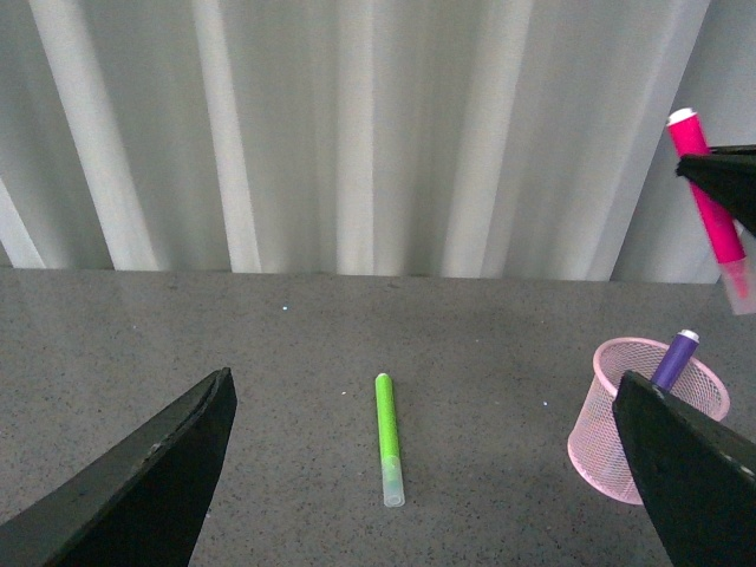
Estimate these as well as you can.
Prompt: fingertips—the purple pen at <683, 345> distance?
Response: 335 mm.

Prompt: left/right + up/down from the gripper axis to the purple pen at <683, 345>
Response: 222 mm right and 143 mm down.

